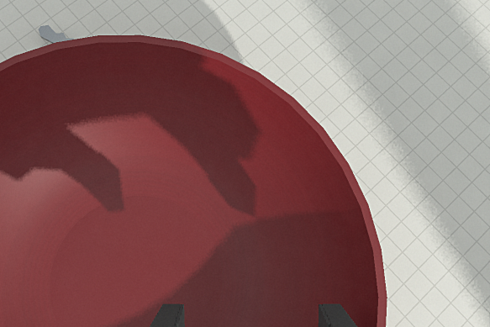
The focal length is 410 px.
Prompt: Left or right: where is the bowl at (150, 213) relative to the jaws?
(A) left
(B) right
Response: A

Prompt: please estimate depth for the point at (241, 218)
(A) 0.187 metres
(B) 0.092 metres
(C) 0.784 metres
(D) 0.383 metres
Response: A

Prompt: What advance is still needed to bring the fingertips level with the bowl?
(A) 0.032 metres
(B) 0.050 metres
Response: B

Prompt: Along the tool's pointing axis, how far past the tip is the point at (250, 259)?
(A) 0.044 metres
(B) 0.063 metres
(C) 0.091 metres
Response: A

